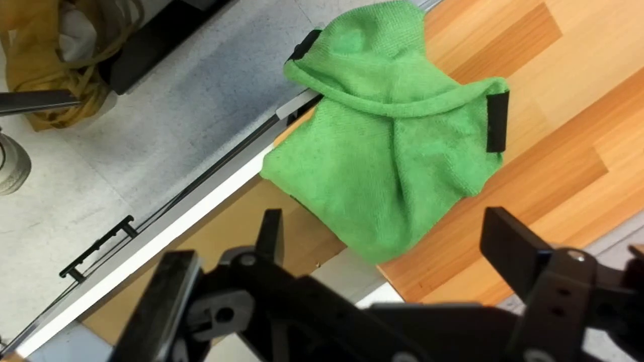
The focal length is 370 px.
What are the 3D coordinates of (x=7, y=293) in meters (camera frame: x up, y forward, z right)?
(-0.303, 1.006, -0.861)

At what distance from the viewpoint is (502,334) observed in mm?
85

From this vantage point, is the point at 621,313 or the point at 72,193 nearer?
the point at 621,313

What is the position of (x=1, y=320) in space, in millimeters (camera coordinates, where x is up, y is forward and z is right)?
(-386, 1033, -901)

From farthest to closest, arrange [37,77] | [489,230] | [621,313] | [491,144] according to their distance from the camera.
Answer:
1. [37,77]
2. [491,144]
3. [489,230]
4. [621,313]

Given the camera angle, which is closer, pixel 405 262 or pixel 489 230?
pixel 489 230

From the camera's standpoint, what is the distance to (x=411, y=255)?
321 mm

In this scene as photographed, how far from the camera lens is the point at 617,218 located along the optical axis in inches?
12.20

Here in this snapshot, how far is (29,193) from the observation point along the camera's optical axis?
36.11 inches

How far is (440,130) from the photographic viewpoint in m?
0.268

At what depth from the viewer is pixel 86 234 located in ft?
3.136

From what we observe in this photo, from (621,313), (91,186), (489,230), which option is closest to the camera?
(621,313)

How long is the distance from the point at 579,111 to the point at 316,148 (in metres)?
0.203

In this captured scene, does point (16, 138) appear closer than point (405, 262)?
No

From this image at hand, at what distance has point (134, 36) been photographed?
79.0 cm

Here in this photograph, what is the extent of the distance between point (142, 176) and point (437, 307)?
37.37 inches

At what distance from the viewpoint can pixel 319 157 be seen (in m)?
0.304

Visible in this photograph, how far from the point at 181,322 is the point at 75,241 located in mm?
1072

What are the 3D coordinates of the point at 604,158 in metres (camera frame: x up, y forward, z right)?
(0.019, 0.293, 0.222)

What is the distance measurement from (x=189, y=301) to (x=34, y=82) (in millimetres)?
810

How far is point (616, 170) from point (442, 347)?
30.3 cm

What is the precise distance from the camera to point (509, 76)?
10.68 inches

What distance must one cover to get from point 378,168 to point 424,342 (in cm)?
21.7
